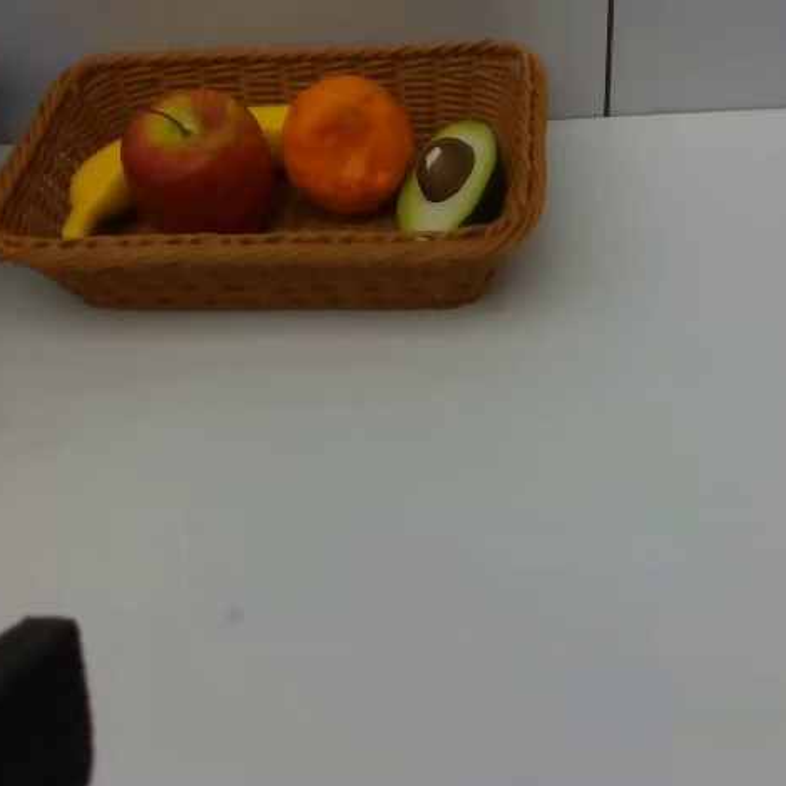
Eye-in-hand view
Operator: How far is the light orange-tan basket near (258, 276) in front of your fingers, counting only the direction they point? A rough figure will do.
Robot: Around 41cm.
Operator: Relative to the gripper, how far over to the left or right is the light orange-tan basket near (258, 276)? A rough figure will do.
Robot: Left: 10cm.
